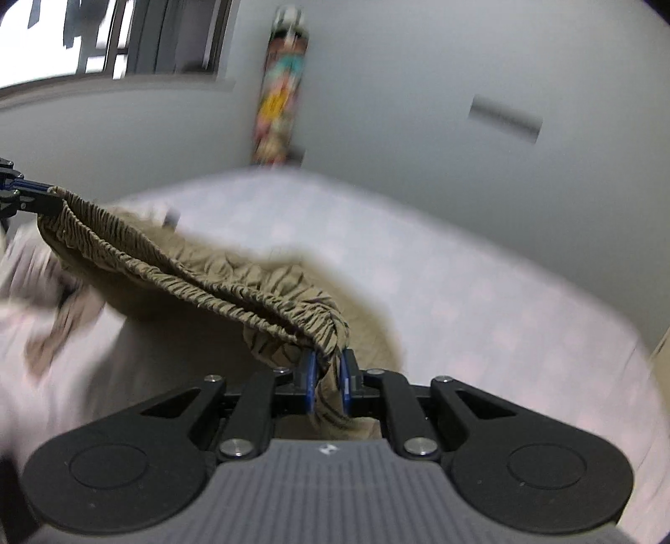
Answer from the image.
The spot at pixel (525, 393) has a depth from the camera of 417 millimetres.
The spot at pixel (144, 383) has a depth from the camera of 316 millimetres.
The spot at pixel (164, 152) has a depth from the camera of 1499 millimetres.
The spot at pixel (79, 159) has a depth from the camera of 1083 millimetres.
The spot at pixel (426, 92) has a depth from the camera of 1410 millimetres.
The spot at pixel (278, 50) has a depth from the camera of 1630 millimetres.
